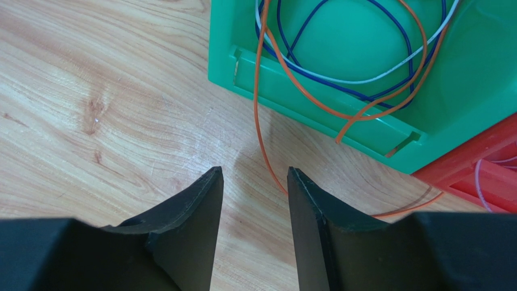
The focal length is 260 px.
In the photo, the red plastic bin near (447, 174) is found to the right of the gripper.
